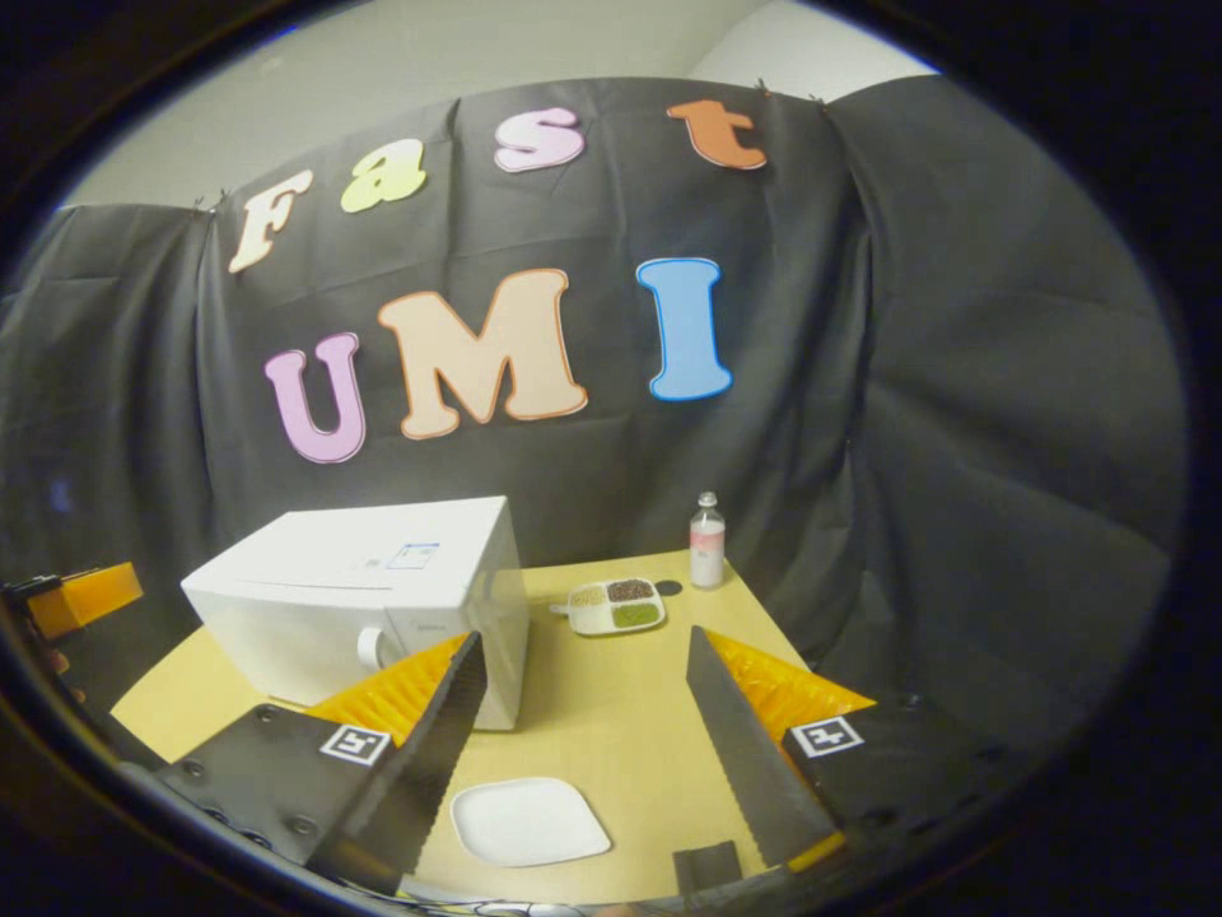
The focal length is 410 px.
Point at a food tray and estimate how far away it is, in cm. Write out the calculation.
Location: (618, 606)
Edges: (566, 613), (664, 601)
Size in the image = √((664 - 566)² + (613 - 601)²) = 99 px
Actual size ≈ 16.8 cm
Distance from the camera = focal length · actual size / size in the image = 410 · 16.8 / 99 = 69.6 cm
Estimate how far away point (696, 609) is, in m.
0.630
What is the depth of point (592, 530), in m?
0.829
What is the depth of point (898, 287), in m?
0.540
